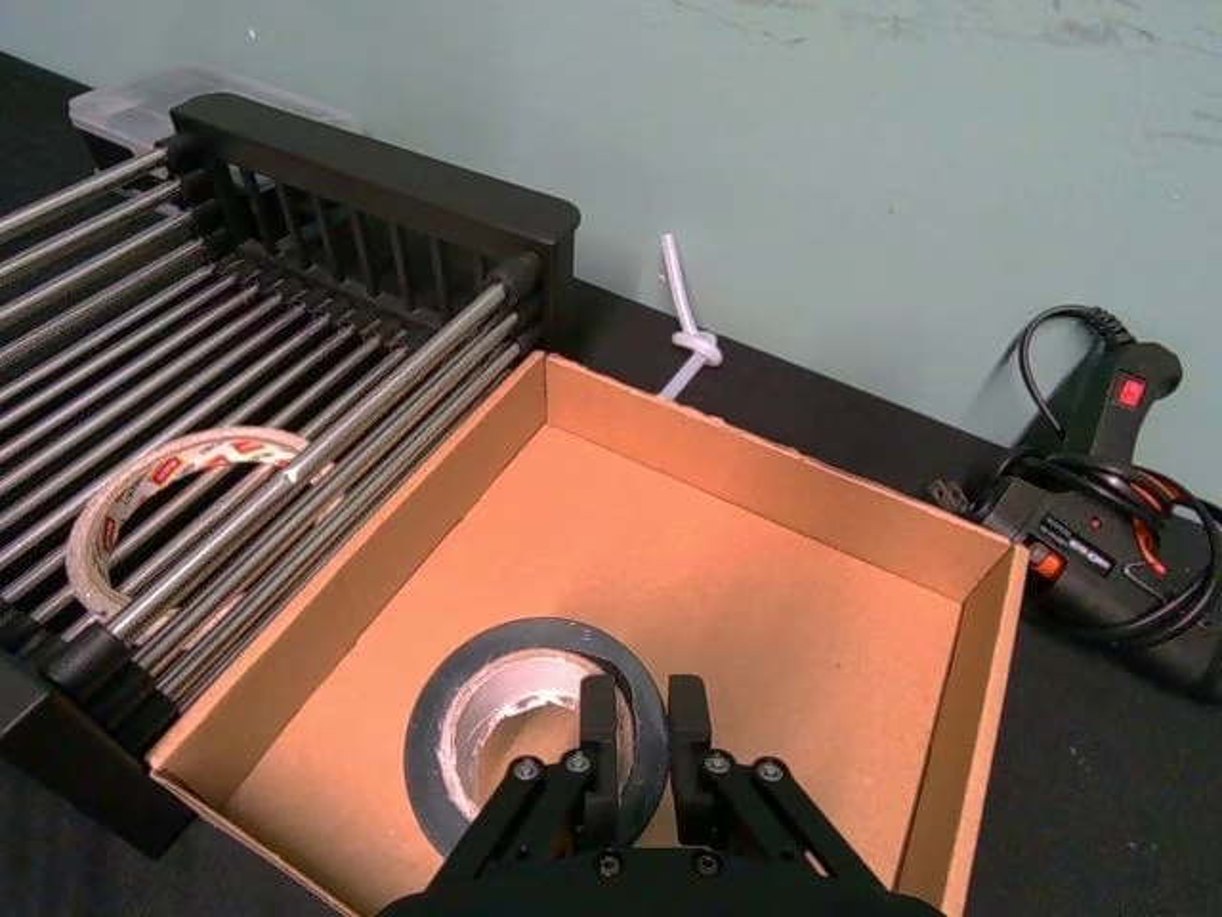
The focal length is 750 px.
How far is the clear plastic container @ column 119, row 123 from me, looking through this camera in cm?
42.3 cm
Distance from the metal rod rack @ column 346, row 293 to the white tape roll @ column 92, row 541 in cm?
16.6 cm
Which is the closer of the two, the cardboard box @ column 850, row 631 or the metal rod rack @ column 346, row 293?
the cardboard box
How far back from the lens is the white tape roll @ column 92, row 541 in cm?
25.8 cm
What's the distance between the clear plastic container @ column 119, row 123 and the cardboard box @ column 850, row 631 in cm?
47.3 cm
